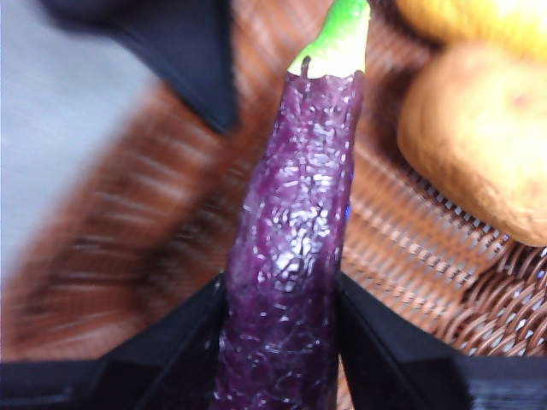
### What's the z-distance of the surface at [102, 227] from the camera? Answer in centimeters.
17 cm

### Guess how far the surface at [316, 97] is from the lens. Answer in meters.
0.11 m

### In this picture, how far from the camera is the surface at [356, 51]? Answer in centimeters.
11 cm

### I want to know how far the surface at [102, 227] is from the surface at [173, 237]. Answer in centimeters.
3 cm

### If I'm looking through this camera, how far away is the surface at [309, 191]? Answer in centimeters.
10 cm

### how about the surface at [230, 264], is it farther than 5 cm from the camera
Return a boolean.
true

